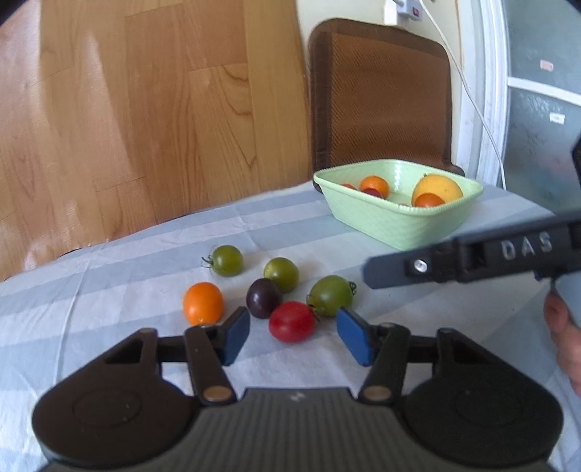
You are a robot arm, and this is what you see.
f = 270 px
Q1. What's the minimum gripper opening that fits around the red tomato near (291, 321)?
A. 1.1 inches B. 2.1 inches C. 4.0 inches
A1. A

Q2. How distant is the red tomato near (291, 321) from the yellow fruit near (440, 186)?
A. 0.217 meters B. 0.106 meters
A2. A

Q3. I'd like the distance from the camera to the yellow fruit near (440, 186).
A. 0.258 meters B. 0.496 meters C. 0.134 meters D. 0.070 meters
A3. A

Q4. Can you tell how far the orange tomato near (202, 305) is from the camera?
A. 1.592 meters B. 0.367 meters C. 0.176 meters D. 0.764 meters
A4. C

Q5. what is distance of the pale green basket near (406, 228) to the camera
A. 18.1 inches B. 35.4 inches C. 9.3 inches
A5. C

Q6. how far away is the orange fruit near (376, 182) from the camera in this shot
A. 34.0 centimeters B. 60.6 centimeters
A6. A

